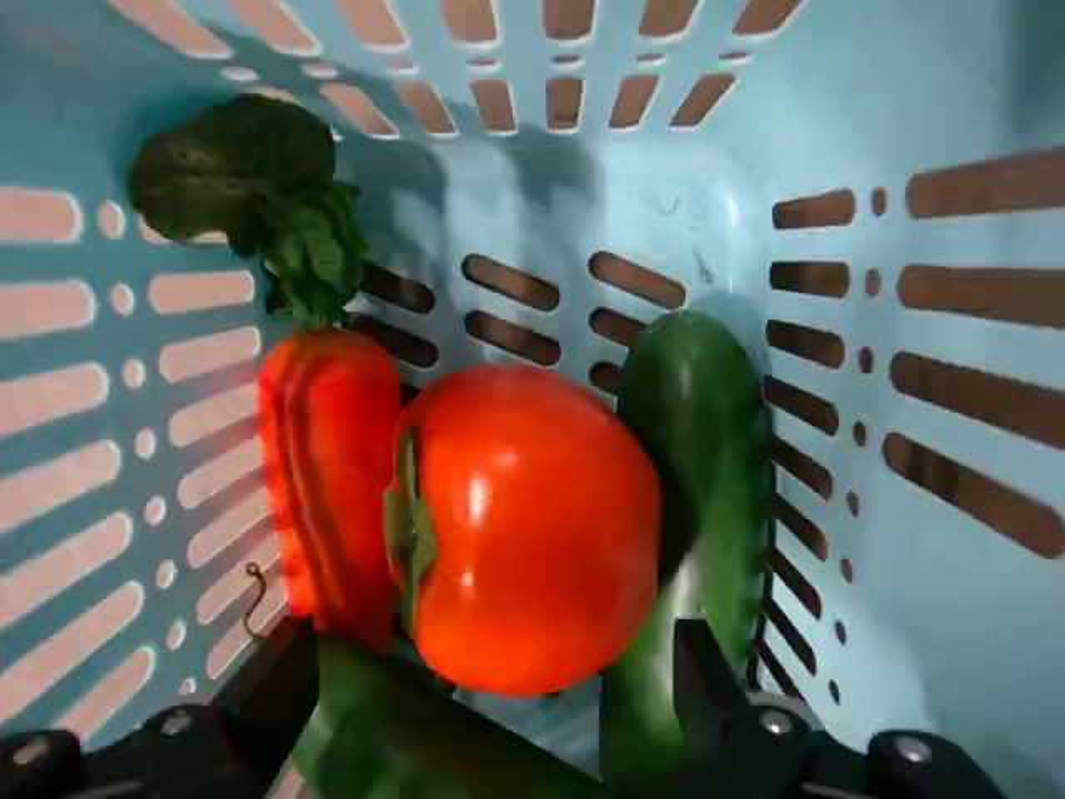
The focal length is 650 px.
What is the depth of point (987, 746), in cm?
10.5
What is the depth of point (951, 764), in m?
0.089
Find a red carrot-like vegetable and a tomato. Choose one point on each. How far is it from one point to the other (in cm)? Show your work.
Red carrot-like vegetable: at (328, 483), depth ≈ 18.6 cm
Tomato: at (530, 525), depth ≈ 14.8 cm
Difference across the image ≈ 5.9 cm
Depth difference = 18.6 - 14.8 = 3.8 cm
Total distance = √(difference across the image² + depth difference²) = √(5.9² + 3.8²) = 7.0 cm
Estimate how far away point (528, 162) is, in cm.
20.2
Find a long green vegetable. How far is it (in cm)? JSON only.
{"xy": [696, 498], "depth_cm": 18.2}
